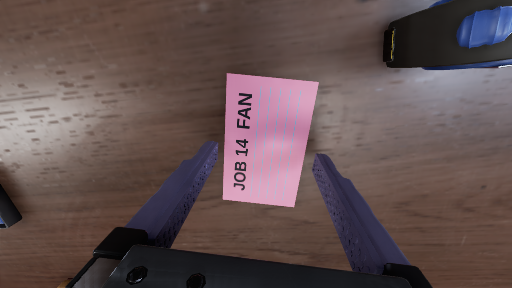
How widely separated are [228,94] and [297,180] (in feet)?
0.347

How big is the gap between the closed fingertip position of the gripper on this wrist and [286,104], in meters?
0.048

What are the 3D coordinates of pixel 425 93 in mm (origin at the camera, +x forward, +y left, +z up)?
(163, -140, 42)

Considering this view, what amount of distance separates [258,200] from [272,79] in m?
0.122

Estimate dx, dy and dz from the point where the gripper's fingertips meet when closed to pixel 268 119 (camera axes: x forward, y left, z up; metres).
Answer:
(0.008, -0.003, 0.032)

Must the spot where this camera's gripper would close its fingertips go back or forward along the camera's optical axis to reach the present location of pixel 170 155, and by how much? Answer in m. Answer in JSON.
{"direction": "forward", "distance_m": 0.030}

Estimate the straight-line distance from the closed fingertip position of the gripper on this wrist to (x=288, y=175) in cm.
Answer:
4.2

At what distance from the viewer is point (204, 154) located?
140 mm

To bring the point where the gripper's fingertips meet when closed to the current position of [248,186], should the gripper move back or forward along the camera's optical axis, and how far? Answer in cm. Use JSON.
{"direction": "forward", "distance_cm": 3.5}

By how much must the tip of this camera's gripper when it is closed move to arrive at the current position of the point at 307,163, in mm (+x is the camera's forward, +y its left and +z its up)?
(24, -42, -9)

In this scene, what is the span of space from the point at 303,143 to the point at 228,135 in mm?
70

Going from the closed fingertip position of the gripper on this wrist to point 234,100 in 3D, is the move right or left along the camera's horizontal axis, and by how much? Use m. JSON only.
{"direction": "left", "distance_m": 0.027}

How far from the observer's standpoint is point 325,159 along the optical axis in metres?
0.152

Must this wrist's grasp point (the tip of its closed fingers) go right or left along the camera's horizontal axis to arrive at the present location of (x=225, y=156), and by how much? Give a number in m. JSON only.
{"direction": "left", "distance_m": 0.038}

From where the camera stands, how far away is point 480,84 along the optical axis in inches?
6.23

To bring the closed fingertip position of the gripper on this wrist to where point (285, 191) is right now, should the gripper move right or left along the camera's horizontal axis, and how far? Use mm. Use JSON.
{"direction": "right", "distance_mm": 22}

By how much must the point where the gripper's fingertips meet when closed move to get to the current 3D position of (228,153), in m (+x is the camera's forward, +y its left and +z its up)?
(0.022, 0.035, 0.001)

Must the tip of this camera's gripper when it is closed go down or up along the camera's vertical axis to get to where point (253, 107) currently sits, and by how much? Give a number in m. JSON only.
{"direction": "up", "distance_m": 0.042}

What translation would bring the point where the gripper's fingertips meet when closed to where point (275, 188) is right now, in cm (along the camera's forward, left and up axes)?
(3.4, -1.2, -3.5)

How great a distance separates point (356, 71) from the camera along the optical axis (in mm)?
160
